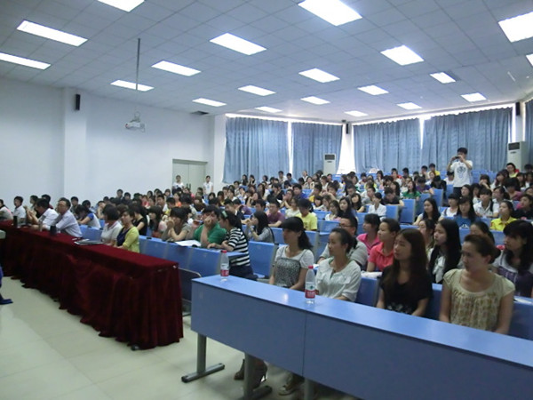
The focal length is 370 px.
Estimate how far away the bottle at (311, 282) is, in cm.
222.0
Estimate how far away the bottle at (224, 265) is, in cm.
281.0
